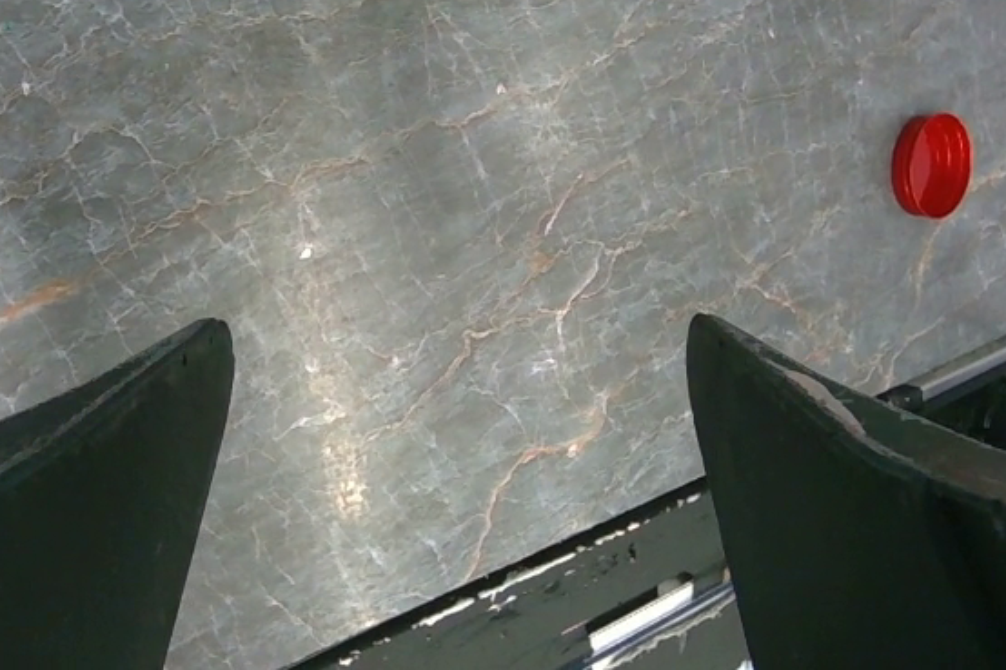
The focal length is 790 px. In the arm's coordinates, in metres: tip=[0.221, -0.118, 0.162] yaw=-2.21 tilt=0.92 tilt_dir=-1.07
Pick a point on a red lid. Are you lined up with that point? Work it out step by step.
Red lid: at (932, 153)
Where the gripper would land if lowered straight down: (254, 262)
Gap right in the picture ≈ 0.409 m
Gap up in the picture ≈ 0.043 m
Picture right, in the arm's axes = (cos(yaw), sin(yaw)) = (cos(-2.21), sin(-2.21)) = (-0.597, -0.803)
Picture up, in the arm's axes = (-sin(yaw), cos(yaw)) = (0.803, -0.597)
Move = gap right * picture right + gap up * picture up = 0.409 * (-0.597, -0.803) + 0.043 * (0.803, -0.597) = (-0.210, -0.354) m
New position = tip + move = (0.221, -0.118) + (-0.210, -0.354) = (0.011, -0.472) m
Length of the move = sqrt((-0.210)^2 + (-0.354)^2) = 0.412 m
Lined up (within 0.02 m)? 0.412 >= 0.02, so no
